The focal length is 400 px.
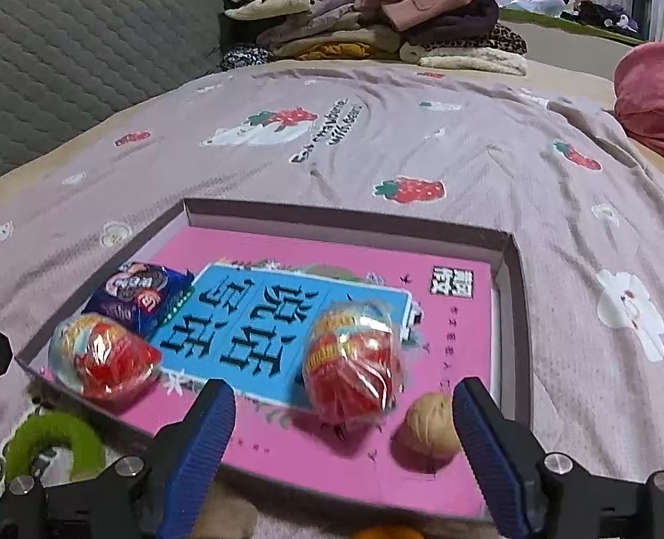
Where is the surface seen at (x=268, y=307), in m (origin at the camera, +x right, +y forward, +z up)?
(-0.044, 0.275, -0.026)

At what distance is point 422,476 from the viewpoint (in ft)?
0.55

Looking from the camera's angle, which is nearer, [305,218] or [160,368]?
[160,368]

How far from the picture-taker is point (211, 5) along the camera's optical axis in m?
1.11

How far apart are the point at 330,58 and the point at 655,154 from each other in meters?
0.96

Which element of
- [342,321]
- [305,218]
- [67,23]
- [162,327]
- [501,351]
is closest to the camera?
[342,321]

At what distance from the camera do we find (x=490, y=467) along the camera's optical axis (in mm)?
81

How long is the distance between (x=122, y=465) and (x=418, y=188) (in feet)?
1.28

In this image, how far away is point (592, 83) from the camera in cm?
101.8

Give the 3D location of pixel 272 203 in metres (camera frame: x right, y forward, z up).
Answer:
(-0.052, 0.346, 0.058)

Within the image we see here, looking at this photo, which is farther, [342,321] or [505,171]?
[505,171]

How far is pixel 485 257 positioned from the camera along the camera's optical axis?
0.30 metres

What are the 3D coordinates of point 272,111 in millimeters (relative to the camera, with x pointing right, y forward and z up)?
(-102, 637, 268)

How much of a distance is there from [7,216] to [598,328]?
2.236 feet

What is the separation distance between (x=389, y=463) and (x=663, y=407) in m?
0.17

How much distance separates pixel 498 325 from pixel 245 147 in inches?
16.31

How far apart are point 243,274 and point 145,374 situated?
12.4 cm

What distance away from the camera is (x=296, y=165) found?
0.47m

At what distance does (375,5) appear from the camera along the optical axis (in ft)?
3.50

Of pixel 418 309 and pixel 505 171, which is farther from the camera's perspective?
pixel 505 171

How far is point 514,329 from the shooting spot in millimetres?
228

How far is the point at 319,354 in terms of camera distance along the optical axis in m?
0.18

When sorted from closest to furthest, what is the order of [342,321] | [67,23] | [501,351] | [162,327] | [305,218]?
[342,321]
[501,351]
[162,327]
[305,218]
[67,23]
